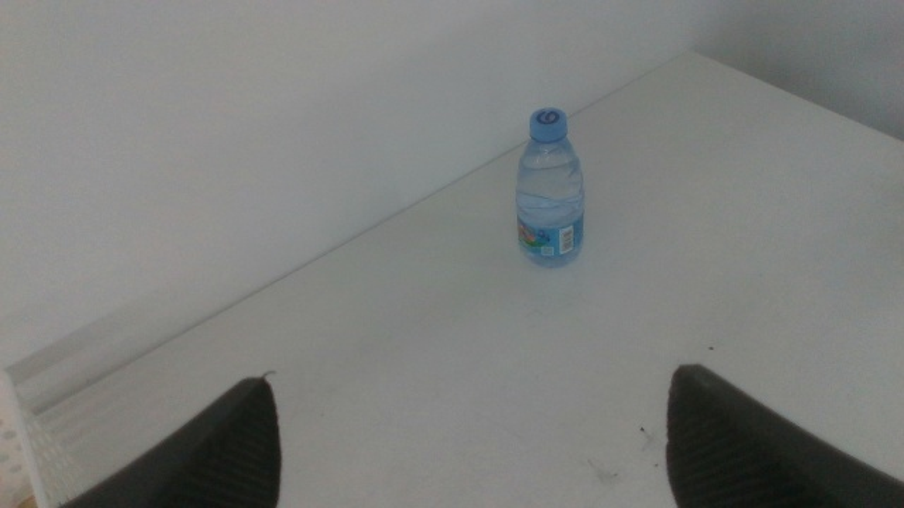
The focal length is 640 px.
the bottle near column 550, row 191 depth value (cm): 57
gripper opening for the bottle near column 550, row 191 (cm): 6
